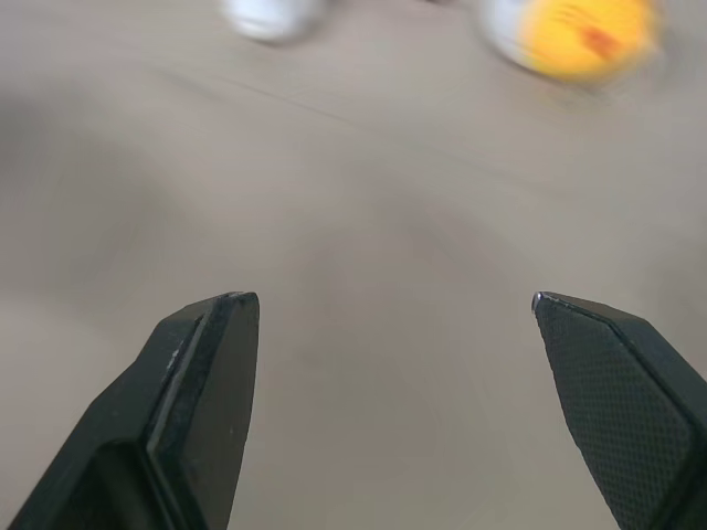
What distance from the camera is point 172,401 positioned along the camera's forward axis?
0.059 metres

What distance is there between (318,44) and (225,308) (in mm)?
267

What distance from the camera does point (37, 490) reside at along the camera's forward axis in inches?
2.06

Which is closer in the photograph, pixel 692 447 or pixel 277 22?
pixel 692 447

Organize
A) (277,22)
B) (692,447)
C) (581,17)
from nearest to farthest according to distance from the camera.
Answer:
1. (692,447)
2. (581,17)
3. (277,22)

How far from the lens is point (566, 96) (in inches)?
9.24

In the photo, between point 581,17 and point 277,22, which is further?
point 277,22

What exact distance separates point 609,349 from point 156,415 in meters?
0.071

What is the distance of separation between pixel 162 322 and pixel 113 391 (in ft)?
0.050

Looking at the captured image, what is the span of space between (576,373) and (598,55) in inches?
8.08

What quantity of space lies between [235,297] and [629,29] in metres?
0.239

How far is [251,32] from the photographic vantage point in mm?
298

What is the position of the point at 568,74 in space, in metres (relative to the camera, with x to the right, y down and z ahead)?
(0.115, -0.103, 0.233)

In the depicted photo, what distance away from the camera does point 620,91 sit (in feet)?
0.751

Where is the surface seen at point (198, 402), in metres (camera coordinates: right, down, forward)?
(-0.022, 0.019, 0.061)

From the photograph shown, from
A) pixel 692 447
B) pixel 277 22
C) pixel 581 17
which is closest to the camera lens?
pixel 692 447

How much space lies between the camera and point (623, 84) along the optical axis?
0.756 feet

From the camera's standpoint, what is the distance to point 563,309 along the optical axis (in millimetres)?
88

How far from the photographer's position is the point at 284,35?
0.300m

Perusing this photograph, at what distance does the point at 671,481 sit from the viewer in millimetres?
59

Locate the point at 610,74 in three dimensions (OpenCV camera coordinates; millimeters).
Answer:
(137, -103, 233)

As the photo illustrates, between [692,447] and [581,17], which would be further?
[581,17]
